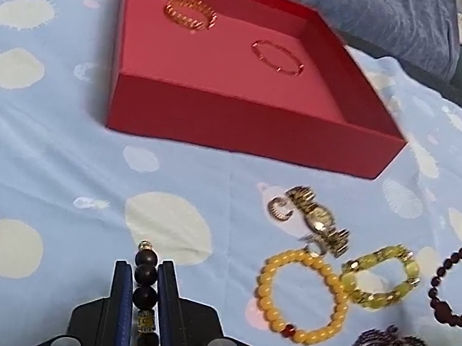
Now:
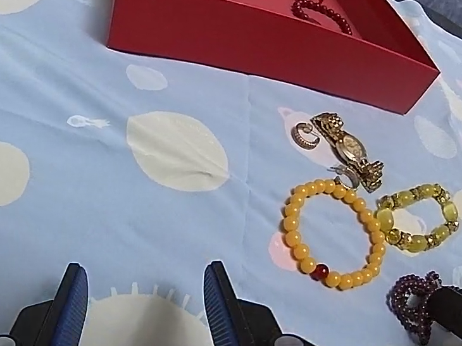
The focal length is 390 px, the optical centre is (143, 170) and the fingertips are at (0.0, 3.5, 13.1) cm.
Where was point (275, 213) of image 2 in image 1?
[251, 281]
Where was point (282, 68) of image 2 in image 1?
[262, 145]
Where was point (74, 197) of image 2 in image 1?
[82, 271]
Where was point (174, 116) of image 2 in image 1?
[166, 196]
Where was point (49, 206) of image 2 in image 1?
[60, 279]
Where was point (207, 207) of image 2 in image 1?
[193, 278]
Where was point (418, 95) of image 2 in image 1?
[387, 162]
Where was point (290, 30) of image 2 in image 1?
[269, 113]
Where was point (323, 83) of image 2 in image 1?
[299, 157]
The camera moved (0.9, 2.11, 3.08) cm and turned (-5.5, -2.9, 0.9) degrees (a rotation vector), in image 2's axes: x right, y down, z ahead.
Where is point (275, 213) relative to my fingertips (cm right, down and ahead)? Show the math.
In image 1: (251, 281)
Lens distortion: too large to triangulate
Depth by eye ≈ 18.2 cm
Right of the camera ≈ 6.5 cm
Down from the camera ≈ 2.1 cm
From the fingertips = (right, down, depth) − fingertips = (6.5, 2.1, 18.2) − (0.0, 3.5, 13.1) = (6.5, -1.4, 5.1) cm
Would the fingertips close on that exact spot? no
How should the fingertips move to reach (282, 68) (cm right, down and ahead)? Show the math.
In image 1: (262, 145)
Lens distortion: too large to triangulate
Depth by eye ≈ 23.4 cm
Right of the camera ≈ 9.0 cm
Down from the camera ≈ -6.6 cm
From the fingertips = (right, down, depth) − fingertips = (9.0, -6.6, 23.4) − (0.0, 3.5, 13.1) = (9.0, -10.1, 10.3) cm
Would the fingertips close on that exact spot? no
